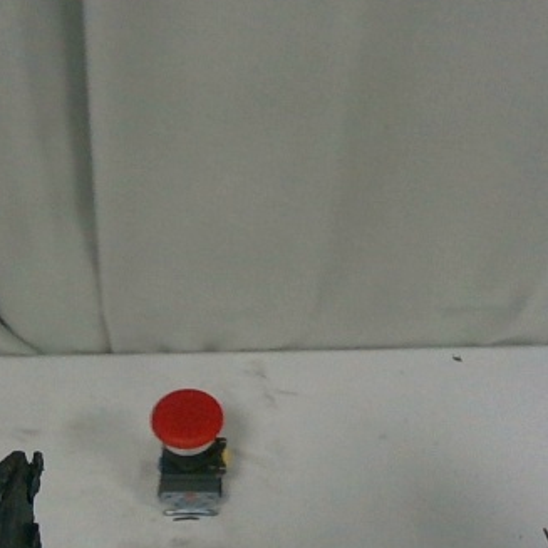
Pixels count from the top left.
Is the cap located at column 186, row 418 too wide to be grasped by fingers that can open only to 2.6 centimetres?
yes
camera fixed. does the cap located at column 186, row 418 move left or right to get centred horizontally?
right
